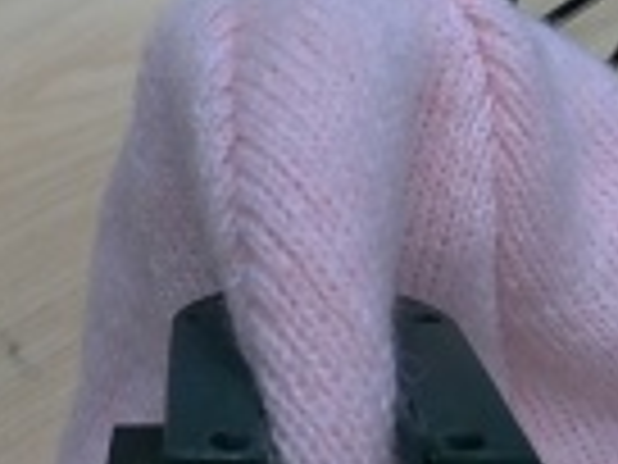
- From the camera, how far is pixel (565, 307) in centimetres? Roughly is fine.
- The camera is 12 centimeters from pixel (565, 307).
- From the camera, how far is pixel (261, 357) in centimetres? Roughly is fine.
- The camera is 9 centimeters from pixel (261, 357).
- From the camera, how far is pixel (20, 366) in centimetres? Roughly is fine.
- The camera is 23 centimeters from pixel (20, 366).
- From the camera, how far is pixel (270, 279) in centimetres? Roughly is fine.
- The camera is 9 centimeters from pixel (270, 279).
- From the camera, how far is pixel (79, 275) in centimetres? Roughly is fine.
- The camera is 24 centimeters from pixel (79, 275).
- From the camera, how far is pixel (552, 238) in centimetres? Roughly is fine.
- The camera is 11 centimeters from pixel (552, 238).
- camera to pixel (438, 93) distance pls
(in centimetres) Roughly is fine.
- Somewhere near 11 centimeters.
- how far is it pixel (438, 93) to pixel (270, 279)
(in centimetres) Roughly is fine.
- Just about 3 centimeters.
